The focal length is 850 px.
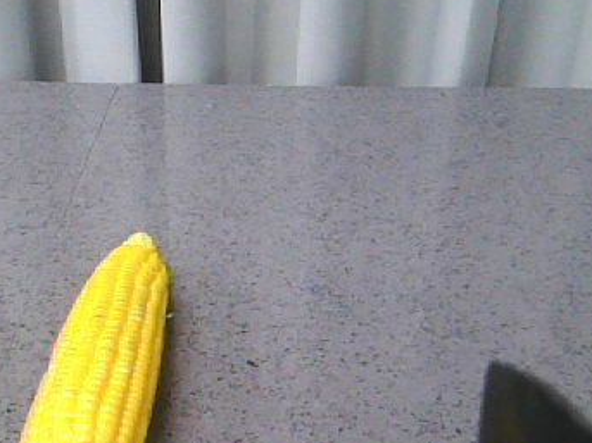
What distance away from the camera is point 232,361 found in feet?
1.381

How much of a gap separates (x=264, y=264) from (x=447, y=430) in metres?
0.152

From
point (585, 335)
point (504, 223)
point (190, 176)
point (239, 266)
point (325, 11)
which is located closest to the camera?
point (585, 335)

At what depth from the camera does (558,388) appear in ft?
1.371

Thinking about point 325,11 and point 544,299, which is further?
point 325,11

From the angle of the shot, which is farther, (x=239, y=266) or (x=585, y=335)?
(x=239, y=266)

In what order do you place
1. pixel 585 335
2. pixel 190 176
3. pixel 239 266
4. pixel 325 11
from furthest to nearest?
1. pixel 325 11
2. pixel 190 176
3. pixel 239 266
4. pixel 585 335

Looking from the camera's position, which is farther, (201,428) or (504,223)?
(504,223)

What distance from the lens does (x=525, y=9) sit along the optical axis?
729mm

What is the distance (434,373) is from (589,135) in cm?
31.4

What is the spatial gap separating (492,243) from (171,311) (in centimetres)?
20.0

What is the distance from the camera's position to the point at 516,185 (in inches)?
23.23

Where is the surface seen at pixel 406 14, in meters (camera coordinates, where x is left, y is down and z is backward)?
(-0.090, -0.171, -0.723)

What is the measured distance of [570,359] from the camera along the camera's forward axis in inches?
17.17

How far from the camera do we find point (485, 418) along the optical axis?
0.117 meters

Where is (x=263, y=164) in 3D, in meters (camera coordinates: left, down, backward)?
(0.023, -0.040, -0.605)

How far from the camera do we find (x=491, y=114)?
69.2 centimetres

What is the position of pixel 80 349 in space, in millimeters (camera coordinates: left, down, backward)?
(90, 53, -346)

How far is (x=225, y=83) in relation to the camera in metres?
0.758

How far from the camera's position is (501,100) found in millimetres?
717

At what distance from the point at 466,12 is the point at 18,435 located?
0.500 m

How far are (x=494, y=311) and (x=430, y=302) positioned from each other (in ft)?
0.107

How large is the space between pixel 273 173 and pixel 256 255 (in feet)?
0.354
